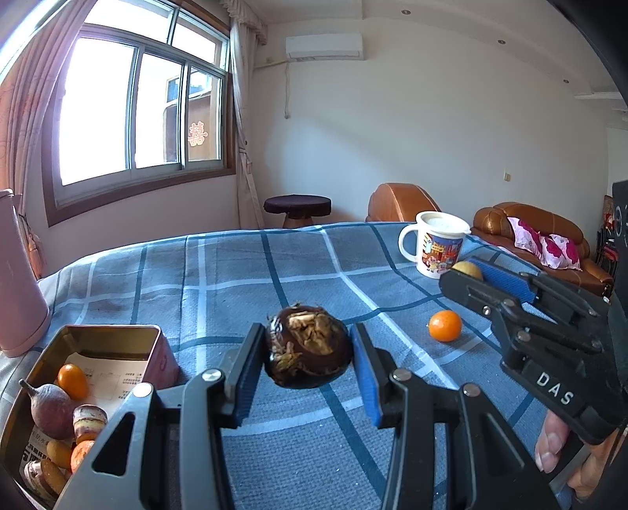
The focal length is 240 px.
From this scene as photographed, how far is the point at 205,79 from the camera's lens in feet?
4.901

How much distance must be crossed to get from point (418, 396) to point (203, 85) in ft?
7.825

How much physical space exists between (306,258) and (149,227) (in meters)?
1.291

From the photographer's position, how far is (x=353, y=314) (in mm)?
285

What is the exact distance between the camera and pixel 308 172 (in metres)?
2.337

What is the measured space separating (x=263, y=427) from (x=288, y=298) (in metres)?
0.182

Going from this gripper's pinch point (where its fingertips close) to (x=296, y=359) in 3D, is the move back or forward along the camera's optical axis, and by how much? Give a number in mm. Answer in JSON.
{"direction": "back", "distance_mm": 36}

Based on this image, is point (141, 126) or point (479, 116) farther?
point (479, 116)

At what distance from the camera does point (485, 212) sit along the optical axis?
1914 millimetres

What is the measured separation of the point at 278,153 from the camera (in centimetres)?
229.9

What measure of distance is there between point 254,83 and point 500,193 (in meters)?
2.974

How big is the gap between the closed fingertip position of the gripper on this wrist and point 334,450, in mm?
95

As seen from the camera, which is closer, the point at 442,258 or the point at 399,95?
the point at 442,258

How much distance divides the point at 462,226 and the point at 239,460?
433 millimetres

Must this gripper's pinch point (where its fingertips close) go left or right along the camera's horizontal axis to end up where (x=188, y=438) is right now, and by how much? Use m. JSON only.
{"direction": "left", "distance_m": 0.031}

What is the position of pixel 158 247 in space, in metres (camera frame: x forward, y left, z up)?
(0.338, 0.242, 0.034)

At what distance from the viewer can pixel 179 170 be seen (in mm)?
1479

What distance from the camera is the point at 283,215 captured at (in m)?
2.301

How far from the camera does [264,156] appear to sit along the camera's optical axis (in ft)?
7.659

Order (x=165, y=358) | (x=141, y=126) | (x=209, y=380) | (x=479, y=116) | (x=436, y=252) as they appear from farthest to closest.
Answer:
1. (x=479, y=116)
2. (x=141, y=126)
3. (x=436, y=252)
4. (x=165, y=358)
5. (x=209, y=380)

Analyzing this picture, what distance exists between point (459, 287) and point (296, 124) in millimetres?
2516

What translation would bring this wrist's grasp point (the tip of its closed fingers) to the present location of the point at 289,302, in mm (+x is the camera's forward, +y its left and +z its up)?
(175, 22, -9)

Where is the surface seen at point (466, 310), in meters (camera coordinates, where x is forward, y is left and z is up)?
(0.285, -0.229, -0.060)

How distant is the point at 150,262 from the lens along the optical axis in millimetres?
319

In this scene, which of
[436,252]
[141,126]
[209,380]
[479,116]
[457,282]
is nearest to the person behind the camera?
[209,380]

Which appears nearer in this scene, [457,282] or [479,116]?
[457,282]

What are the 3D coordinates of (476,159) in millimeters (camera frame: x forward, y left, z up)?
(1882, -1803, 1159)
